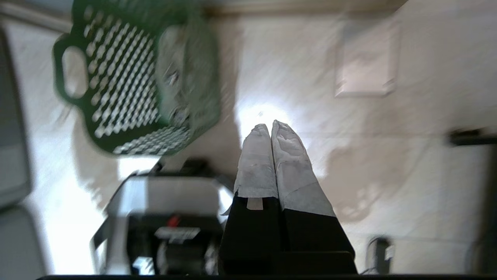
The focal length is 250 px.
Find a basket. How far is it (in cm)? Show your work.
Pixel: (116, 97)
Opposite edges: (54, 78), (218, 78)
Size in the image = 218 - 54 = 164 px
Real size ≈ 43.0 cm
Distance from the camera = focal length * real size / size in the image = 250 * 43.0 / 164 = 65.5 cm
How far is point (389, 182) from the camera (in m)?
0.775
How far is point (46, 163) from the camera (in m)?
1.043
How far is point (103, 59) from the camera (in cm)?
61.4
